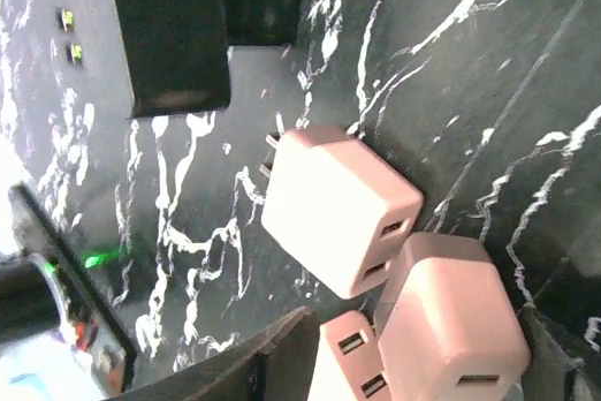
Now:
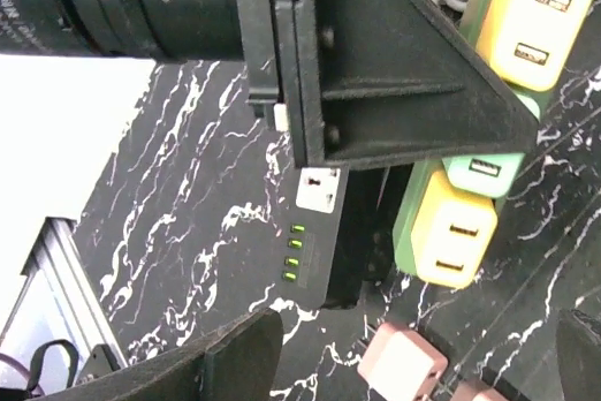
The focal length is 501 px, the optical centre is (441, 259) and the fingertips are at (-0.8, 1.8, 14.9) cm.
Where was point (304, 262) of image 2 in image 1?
[83, 23]
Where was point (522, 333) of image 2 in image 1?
[572, 130]
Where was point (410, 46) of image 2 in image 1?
out of view
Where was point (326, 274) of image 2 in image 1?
[119, 56]
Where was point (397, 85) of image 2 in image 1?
out of view
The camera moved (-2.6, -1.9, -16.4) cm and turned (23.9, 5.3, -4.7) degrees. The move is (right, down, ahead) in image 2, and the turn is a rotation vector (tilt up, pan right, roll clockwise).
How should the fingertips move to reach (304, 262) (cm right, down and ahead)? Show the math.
Same point in image 1: (83, 23)
Lens distortion: small
Without the rotation = (83, 23) rotated by (-23.9, -5.3, 4.7) degrees = (66, 212)
Parallax in x = 66 - 304 = -238 px
Pixels from centre = 66 - 441 = -375 px
Depth = (focal length * move right - pixels from centre * move ahead) / parallax = (501 * (-2.6) - (-375) * (-16.4)) / (-238) = (-1302.6 - 6150) / (-238) = -7452.6 / (-238) = 31.3 cm
Right of the camera = (x - centre x) * depth / focal length = (304 - 441) * 31.3 / 501 = -8.6 cm
Down from the camera = (y - centre y) * depth / focal length = (262 - 259) * 31.3 / 501 = 0.2 cm
From the fingertips = (right, down, depth) - fingertips = (-8.6, 0.2, 31.3) - (-0.8, 1.8, 14.9) = (-7.8, -1.6, 16.4) cm
Between the fingers? no
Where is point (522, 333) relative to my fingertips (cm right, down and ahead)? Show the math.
Same point in image 1: (572, 130)
Lens distortion: small
Without the rotation = (572, 130) rotated by (-23.9, -5.3, 4.7) degrees = (523, 352)
Parallax in y = 352 - 333 = 19 px
Pixels from centre = 352 - 259 = 93 px
Depth = (focal length * move down - pixels from centre * move ahead) / parallax = (501 * (-1.9) - 93 * (-16.4)) / 19 = (-951.9 - (-1525.2)) / 19 = 573.3 / 19 = 30.2 cm
Right of the camera = (x - centre x) * depth / focal length = (522 - 441) * 30.2 / 501 = 4.9 cm
Down from the camera = (y - centre y) * depth / focal length = (333 - 259) * 30.2 / 501 = 4.5 cm
From the fingertips = (right, down, depth) - fingertips = (4.9, 4.5, 30.2) - (-0.8, 1.8, 14.9) = (5.7, 2.7, 15.3) cm
Between the fingers? no
